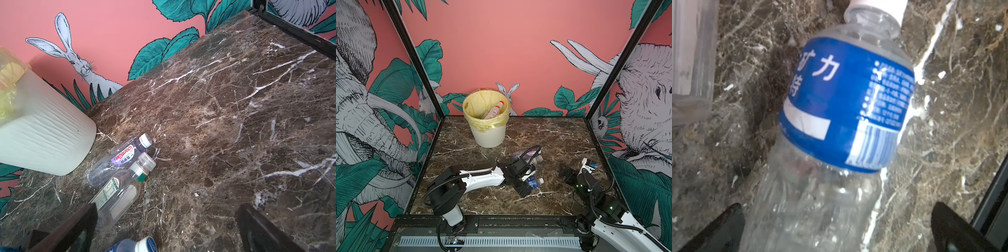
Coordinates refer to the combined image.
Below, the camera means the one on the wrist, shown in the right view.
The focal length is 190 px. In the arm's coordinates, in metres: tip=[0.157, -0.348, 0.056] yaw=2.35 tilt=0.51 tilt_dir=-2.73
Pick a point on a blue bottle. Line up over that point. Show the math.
Blue bottle: pixel (846, 104)
Where the gripper would land: (822, 179)
Offset right in the picture: about 0.002 m
Offset up in the picture: about 0.050 m
Picture right, in the arm's axes = (cos(yaw), sin(yaw)) = (cos(2.35), sin(2.35)) = (-0.703, 0.711)
Picture up, in the arm's axes = (-sin(yaw), cos(yaw)) = (-0.711, -0.703)
Move = offset right * picture right + offset up * picture up = 0.002 * (-0.703, 0.711) + 0.050 * (-0.711, -0.703) = (-0.037, -0.034) m
Target = tip + move = (0.157, -0.348) + (-0.037, -0.034) = (0.120, -0.382) m
Length of the move = sqrt((-0.037)^2 + (-0.034)^2) = 0.050 m
Already lined up (within 0.02 m)? 0.050 >= 0.02, so no
